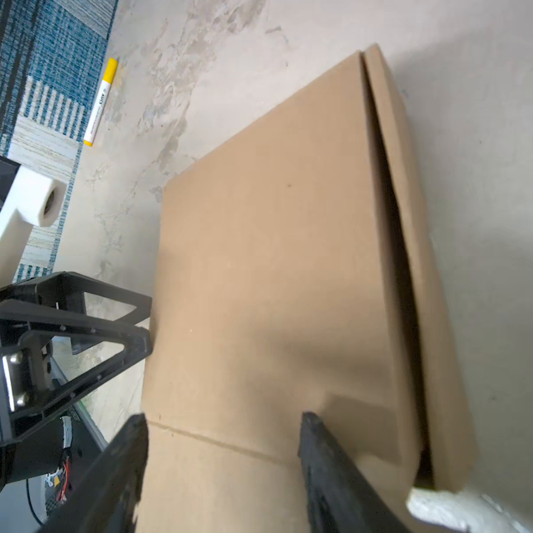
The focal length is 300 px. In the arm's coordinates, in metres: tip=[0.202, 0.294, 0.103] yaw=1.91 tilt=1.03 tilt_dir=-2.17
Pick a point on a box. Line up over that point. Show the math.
Box: pixel (299, 306)
Going straight down, the gripper lands at: (276, 423)
Gap right in the picture ≈ 0.012 m
Gap up in the picture ≈ 0.041 m
Picture right, in the arm's axes = (cos(yaw), sin(yaw)) = (cos(1.91), sin(1.91)) = (-0.333, 0.943)
Picture up, in the arm's axes = (-sin(yaw), cos(yaw)) = (-0.943, -0.333)
Move = gap right × picture right + gap up × picture up = 0.012 × (-0.333, 0.943) + 0.041 × (-0.943, -0.333) = (-0.043, -0.002) m
New position = tip + move = (0.202, 0.294) + (-0.043, -0.002) = (0.159, 0.292) m
Length of the move = √((-0.043)² + (-0.002)²) = 0.043 m
Lined up to begin with (within 0.02 m)? 0.043 ≥ 0.02, so no
